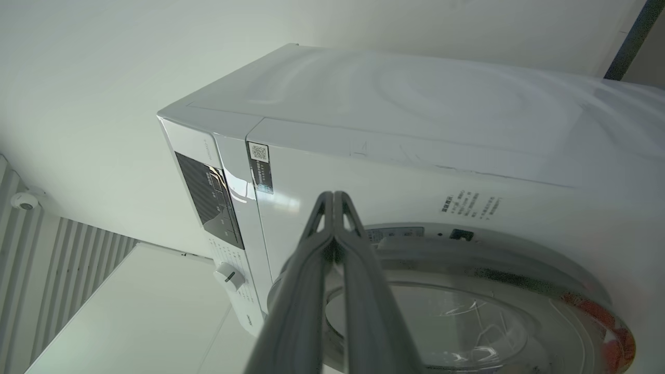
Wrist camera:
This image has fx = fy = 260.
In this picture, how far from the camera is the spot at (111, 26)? 78.1 centimeters
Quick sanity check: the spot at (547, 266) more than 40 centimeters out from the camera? no
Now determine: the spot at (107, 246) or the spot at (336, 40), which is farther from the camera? the spot at (107, 246)
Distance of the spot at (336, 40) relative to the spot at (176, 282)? 155.2 centimeters
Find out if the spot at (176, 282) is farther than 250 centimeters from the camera no
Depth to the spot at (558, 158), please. 24.4 centimeters
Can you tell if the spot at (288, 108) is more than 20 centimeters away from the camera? yes
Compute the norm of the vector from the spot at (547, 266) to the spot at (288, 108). 31.5 centimeters
